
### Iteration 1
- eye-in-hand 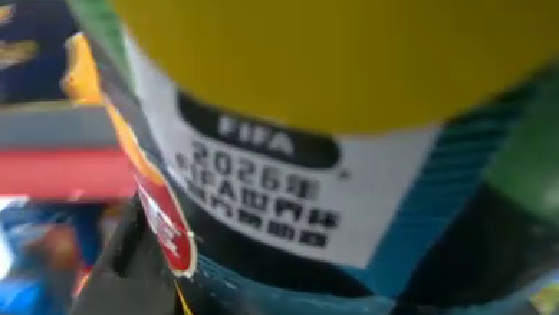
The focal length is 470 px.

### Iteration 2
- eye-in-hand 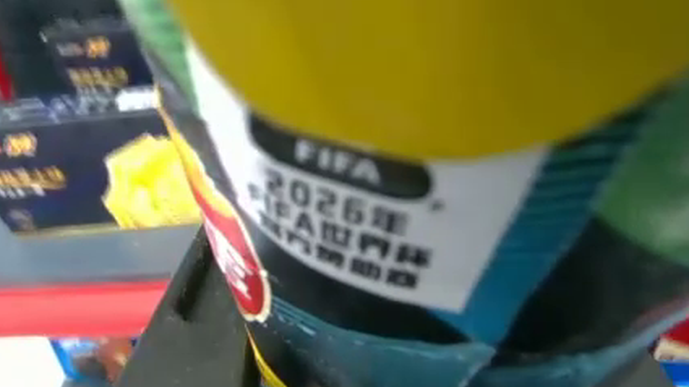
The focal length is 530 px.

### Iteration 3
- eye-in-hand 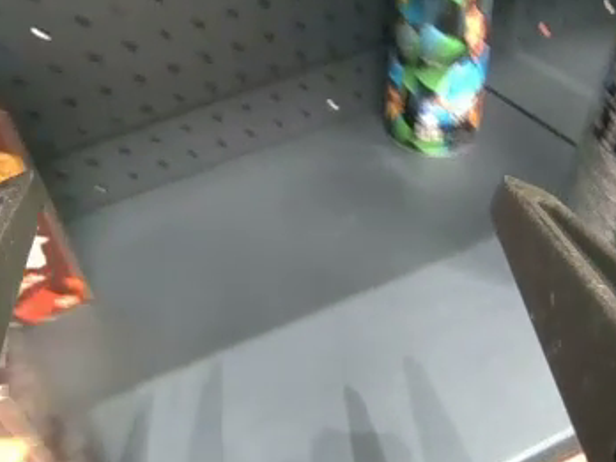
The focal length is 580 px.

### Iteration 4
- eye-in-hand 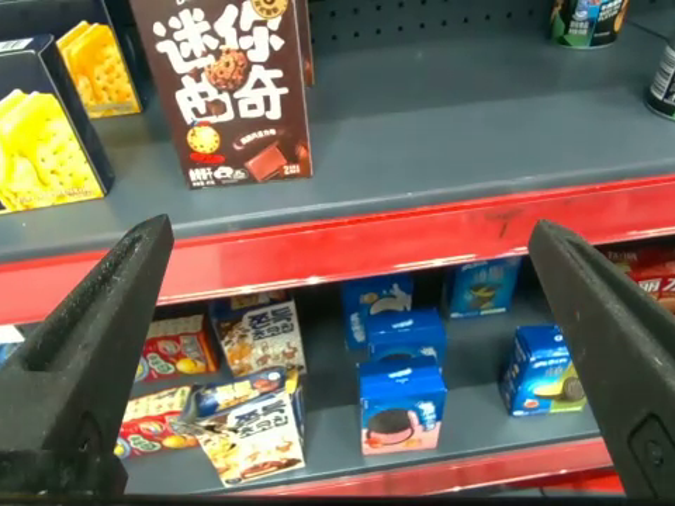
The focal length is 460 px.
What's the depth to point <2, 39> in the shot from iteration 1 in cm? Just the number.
34.7

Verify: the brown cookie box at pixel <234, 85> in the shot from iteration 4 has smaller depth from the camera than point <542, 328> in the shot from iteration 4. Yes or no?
yes

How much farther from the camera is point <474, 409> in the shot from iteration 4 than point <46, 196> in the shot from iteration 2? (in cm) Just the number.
24.4

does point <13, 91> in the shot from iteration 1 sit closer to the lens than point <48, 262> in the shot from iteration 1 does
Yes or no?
yes

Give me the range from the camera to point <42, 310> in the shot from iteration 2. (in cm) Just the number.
36.9

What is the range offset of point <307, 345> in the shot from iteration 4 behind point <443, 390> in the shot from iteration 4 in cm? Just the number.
19.1

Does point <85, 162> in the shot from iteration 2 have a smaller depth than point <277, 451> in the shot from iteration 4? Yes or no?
yes

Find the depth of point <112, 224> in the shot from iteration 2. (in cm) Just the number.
40.1

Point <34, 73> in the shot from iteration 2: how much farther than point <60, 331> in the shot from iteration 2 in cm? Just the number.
18.0

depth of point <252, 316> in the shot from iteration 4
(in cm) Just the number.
55.9

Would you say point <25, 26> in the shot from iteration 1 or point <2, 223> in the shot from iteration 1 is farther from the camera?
point <2, 223> in the shot from iteration 1

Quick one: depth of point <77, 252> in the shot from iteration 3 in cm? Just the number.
39.7

